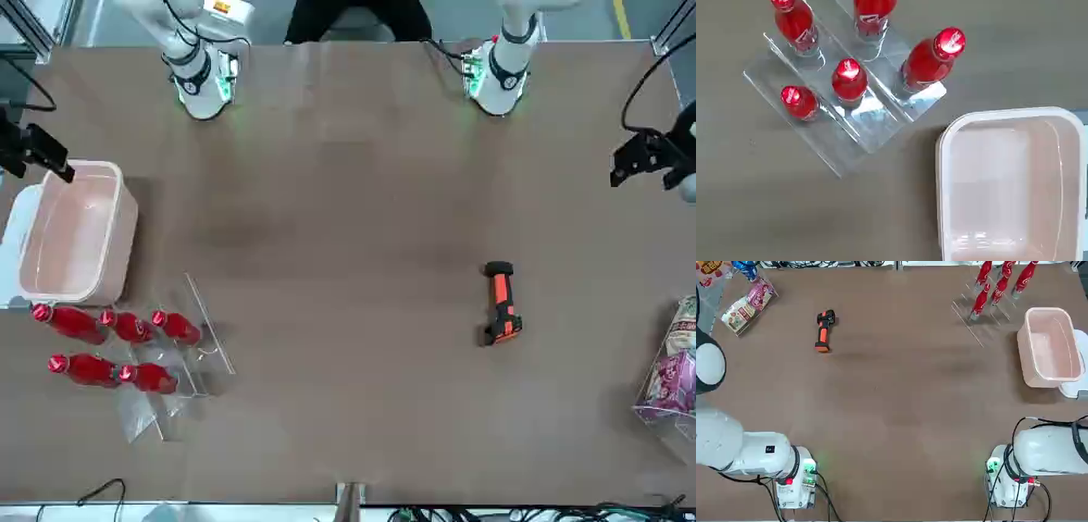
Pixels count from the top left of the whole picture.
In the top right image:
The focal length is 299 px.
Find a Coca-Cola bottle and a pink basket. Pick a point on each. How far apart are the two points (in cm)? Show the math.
Coca-Cola bottle: pixel (850, 81), depth ≈ 35.7 cm
Pink basket: pixel (1074, 209), depth ≈ 52.1 cm
Difference in the image plane ≈ 42.9 cm
Depth difference = 52.1 - 35.7 = 16.4 cm
Total distance = √(difference in the image plane² + depth difference²) = √(42.9² + 16.4²) = 45.9 cm
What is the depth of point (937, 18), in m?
0.593
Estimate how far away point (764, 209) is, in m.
0.654
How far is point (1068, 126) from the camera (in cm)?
49.0
